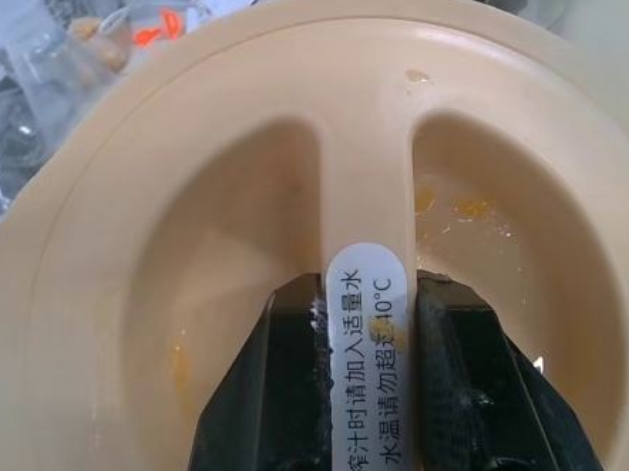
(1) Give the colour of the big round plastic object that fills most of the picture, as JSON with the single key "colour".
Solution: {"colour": "beige"}
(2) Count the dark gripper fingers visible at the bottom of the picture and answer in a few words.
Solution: Two gripper fingers
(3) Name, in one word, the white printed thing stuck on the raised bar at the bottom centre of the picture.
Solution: Label
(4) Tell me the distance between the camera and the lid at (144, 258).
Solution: Roughly 10.1 cm.
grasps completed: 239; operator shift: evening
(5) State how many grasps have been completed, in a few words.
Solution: 239 grasps
